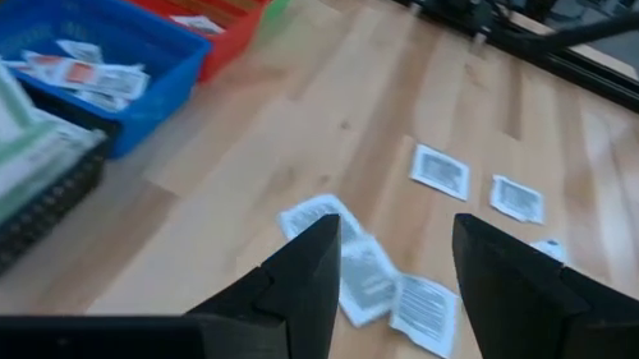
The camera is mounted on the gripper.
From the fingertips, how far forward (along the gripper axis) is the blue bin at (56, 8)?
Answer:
About 270 mm along the axis.
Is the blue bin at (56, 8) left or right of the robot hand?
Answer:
I'd say left.
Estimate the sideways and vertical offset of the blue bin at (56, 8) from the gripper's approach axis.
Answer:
The gripper should go 267 mm to the left and 61 mm up.
